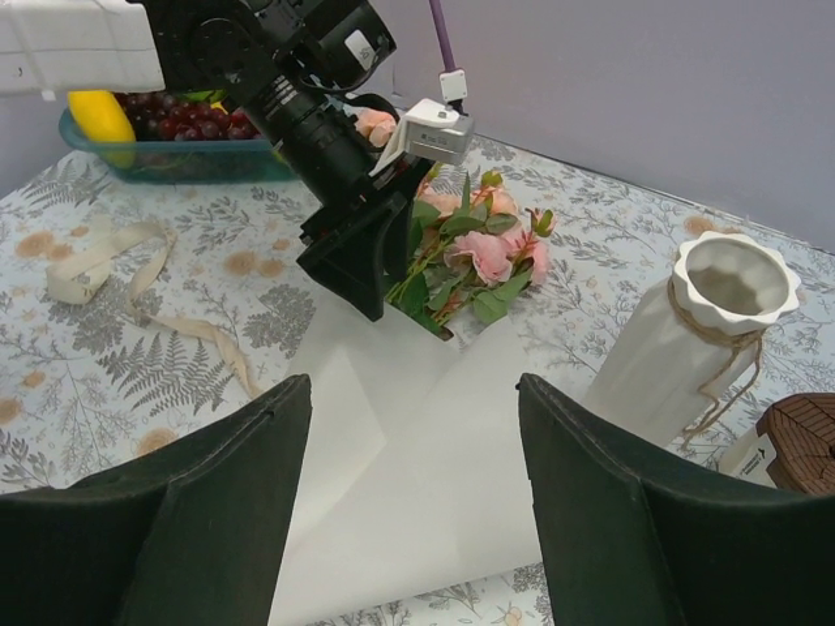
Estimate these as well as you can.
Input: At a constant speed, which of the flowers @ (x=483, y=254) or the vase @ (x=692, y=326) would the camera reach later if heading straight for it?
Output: the flowers
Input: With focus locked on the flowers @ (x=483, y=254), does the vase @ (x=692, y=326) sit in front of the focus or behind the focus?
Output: in front of the focus
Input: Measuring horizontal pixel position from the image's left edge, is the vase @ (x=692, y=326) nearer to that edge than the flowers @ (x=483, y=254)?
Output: no
